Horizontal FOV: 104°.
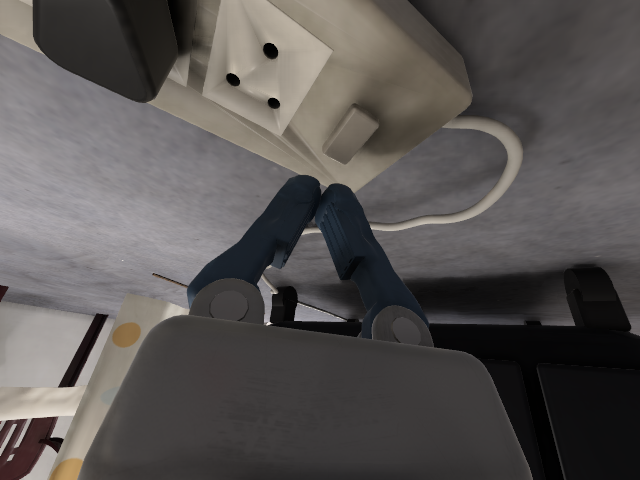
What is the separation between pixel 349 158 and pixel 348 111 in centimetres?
2.3

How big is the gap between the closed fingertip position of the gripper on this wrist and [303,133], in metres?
0.037

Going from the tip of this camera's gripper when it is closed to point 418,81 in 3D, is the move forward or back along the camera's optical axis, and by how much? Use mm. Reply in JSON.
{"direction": "back", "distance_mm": 19}

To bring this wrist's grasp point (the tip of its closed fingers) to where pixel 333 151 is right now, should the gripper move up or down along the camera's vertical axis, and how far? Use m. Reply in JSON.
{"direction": "up", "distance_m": 0.024}

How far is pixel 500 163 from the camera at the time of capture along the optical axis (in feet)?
0.604

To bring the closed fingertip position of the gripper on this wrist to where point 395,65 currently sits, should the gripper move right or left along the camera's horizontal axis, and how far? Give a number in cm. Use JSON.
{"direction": "right", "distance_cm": 3.0}

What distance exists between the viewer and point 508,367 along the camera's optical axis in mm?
289

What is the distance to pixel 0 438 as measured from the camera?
115.3 centimetres

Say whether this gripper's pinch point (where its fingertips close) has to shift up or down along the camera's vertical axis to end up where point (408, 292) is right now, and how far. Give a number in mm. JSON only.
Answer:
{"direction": "down", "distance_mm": 39}

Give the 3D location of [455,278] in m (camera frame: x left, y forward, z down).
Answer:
(-0.220, 0.410, 0.063)

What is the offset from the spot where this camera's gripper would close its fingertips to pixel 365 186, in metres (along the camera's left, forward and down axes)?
(-0.041, 0.101, -0.027)

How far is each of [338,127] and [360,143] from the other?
0.014m

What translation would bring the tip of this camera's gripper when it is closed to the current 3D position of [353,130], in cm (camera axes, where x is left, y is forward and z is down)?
(-1.7, -0.2, -3.1)

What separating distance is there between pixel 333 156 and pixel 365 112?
0.026 metres

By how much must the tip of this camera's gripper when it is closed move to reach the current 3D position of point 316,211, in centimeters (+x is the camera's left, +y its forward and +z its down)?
(0.1, -0.4, 0.7)

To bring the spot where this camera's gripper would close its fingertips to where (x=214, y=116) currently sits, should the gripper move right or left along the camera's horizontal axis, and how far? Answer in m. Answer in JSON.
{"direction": "left", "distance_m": 0.052}

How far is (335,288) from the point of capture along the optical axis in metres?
0.533

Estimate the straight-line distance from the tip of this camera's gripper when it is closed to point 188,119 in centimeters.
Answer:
7.9

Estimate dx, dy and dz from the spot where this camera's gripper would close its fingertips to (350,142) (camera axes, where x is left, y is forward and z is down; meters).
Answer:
(-0.016, 0.003, -0.027)

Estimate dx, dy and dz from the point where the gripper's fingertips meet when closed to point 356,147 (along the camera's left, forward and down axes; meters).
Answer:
(-0.019, 0.005, -0.026)
